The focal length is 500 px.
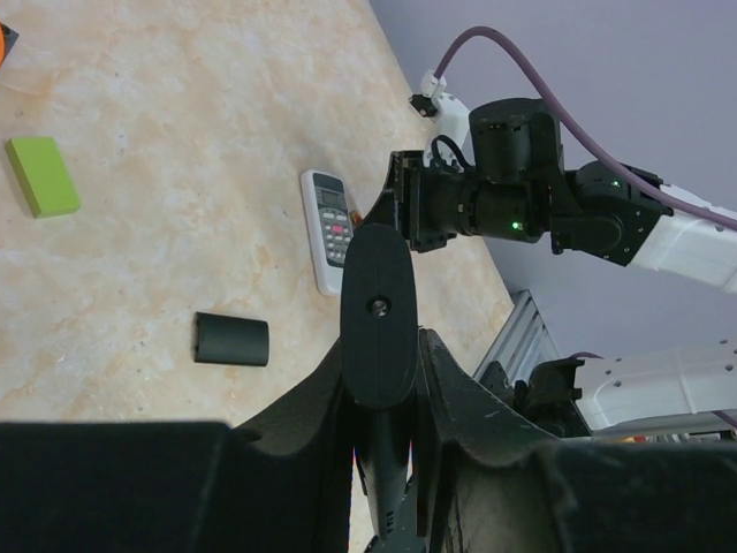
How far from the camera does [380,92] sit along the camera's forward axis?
700 mm

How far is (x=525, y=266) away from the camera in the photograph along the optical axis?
86.9 cm

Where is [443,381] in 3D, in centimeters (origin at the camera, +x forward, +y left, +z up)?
(11.0, -1.7, -2.3)

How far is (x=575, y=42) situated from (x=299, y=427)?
0.763 m

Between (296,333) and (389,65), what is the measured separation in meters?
0.472

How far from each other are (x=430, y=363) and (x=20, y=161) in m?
0.322

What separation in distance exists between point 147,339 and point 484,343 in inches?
19.17

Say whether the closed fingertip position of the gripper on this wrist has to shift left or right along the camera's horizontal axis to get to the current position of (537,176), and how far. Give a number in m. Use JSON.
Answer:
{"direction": "right", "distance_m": 0.133}

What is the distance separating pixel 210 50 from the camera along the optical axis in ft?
1.588

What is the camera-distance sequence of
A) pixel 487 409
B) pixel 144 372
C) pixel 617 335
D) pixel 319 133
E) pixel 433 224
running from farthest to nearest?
pixel 617 335, pixel 319 133, pixel 433 224, pixel 144 372, pixel 487 409

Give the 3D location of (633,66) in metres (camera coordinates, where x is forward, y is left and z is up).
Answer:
(0.660, -0.363, 0.288)

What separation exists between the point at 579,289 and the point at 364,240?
819 millimetres

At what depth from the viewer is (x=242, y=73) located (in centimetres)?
50.7

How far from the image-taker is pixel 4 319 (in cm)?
30.2

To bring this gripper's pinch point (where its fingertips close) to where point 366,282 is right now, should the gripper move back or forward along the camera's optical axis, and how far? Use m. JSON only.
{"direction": "back", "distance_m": 0.050}

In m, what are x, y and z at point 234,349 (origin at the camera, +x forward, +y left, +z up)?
(0.401, 0.107, -0.058)

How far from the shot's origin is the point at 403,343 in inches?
3.71

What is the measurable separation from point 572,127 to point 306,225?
0.878 ft

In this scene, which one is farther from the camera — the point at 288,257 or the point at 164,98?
the point at 288,257

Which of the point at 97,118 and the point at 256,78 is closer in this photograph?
the point at 97,118

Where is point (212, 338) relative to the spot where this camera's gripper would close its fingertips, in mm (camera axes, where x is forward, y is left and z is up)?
(242, 127, -29)

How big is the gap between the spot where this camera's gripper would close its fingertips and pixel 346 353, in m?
0.056

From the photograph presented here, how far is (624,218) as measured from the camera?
38.1 cm

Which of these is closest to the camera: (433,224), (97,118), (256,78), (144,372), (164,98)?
(144,372)

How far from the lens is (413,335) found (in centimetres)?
9.5

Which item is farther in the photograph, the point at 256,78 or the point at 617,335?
the point at 617,335

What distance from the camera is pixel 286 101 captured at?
54.5 cm
